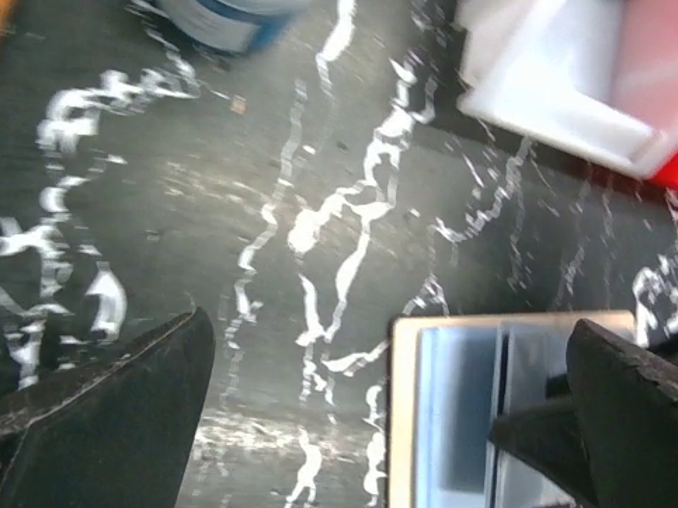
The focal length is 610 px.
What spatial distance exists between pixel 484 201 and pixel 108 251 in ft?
0.601

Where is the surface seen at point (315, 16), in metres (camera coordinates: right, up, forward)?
(-0.011, 0.112, 0.286)

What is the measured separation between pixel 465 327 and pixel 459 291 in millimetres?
19

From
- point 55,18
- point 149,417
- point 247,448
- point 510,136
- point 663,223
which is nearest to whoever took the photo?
point 149,417

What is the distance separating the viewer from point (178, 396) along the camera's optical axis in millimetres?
130

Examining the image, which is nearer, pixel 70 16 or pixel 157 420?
pixel 157 420

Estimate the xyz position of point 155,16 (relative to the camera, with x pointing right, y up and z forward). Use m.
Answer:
(-0.077, 0.100, 0.262)

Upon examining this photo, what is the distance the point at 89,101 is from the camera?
0.833ft

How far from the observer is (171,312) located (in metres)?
0.265

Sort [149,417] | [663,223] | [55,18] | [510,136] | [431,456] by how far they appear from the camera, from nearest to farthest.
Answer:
[149,417] < [55,18] < [431,456] < [510,136] < [663,223]

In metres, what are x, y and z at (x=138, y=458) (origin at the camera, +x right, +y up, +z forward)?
(-0.035, -0.036, 0.111)

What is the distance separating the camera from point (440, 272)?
307mm

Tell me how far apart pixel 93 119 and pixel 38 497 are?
20.3 centimetres

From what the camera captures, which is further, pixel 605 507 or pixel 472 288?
pixel 472 288

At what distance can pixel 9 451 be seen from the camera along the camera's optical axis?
0.075 meters

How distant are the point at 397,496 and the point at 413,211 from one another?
0.140 m

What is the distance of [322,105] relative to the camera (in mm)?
287

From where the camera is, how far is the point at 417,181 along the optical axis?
0.303 metres

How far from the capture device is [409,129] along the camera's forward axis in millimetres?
302

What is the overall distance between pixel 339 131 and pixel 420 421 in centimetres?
14.6

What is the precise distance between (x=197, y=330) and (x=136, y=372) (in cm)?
3.2

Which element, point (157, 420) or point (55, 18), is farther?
point (55, 18)

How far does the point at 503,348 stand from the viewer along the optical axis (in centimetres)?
30.9
